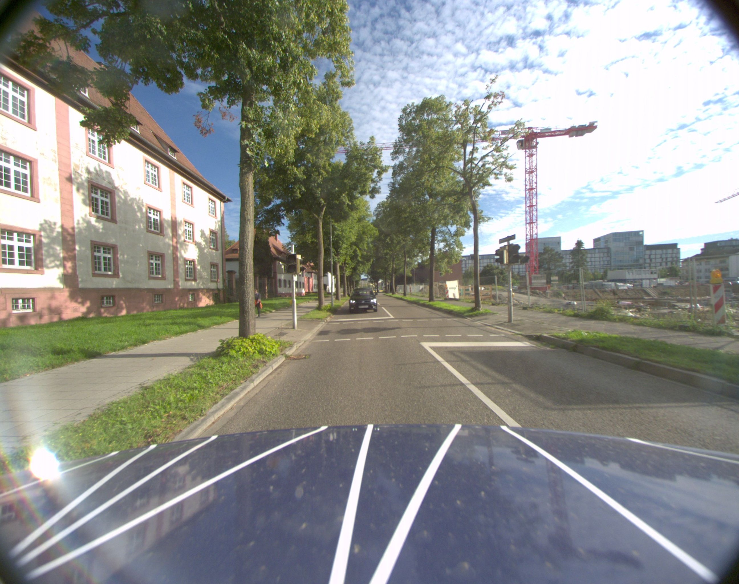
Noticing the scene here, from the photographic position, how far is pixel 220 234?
2762 centimetres

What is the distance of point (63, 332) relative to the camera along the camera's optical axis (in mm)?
9169

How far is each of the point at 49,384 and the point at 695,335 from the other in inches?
570

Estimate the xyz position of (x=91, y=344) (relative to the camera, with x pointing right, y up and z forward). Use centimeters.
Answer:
(-767, -136, 712)

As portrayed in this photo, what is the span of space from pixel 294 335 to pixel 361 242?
94.4 ft

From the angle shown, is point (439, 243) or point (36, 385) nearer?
point (36, 385)

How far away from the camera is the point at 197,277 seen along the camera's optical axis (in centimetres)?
2353

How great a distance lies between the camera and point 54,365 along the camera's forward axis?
540 centimetres

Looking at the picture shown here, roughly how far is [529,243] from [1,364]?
84454 millimetres

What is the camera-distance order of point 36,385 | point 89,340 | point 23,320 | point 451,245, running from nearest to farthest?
point 36,385 → point 89,340 → point 23,320 → point 451,245

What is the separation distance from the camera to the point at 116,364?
580cm

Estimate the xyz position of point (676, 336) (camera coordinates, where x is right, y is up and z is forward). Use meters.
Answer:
(8.28, -1.13, 7.03)

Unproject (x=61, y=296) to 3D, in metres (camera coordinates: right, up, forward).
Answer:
(-15.24, -0.06, 12.78)

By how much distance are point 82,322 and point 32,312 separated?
78.4 inches

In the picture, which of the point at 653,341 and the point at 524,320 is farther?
the point at 524,320

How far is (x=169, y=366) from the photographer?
5625mm

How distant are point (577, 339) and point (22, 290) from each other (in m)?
21.3

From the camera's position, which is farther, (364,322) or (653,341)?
(364,322)

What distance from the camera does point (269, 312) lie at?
1719 centimetres

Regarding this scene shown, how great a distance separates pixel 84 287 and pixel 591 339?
2240 centimetres

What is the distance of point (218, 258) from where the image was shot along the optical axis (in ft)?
88.6

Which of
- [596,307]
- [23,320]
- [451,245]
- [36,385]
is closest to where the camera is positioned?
[36,385]

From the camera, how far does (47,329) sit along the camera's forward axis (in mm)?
10021
